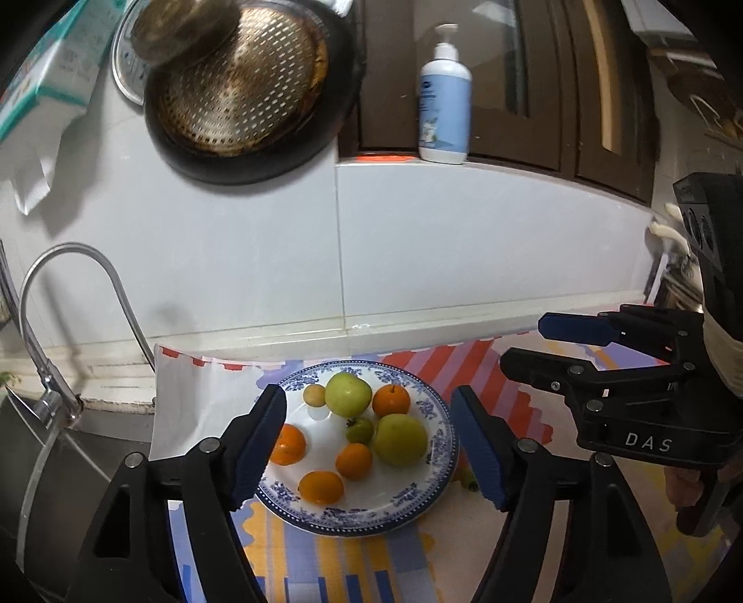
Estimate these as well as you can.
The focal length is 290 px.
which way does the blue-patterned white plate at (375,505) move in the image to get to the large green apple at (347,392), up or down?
up
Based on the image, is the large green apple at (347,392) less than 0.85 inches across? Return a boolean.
false
